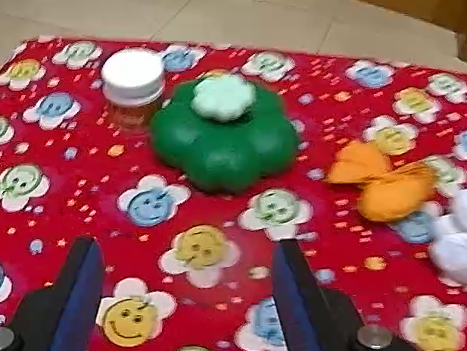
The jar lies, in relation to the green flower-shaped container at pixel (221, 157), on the left side of it in the image.
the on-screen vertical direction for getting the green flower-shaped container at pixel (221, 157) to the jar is up
